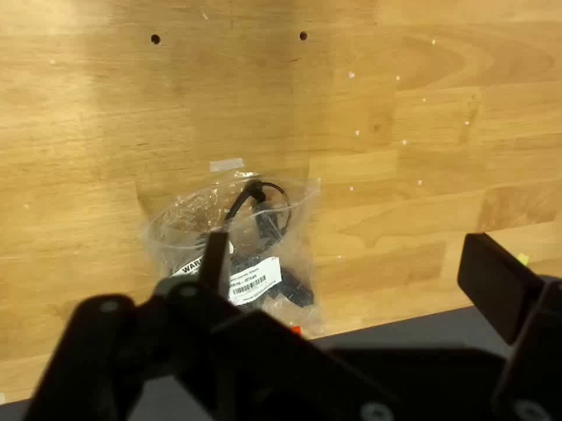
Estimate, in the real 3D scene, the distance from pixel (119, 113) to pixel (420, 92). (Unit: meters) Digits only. 0.36
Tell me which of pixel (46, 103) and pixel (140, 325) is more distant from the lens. pixel (46, 103)
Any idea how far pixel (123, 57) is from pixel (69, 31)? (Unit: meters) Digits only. 0.05
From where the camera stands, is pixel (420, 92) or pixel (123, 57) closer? pixel (123, 57)
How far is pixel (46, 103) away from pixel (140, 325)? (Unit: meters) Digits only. 0.41
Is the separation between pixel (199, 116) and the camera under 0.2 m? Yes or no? no
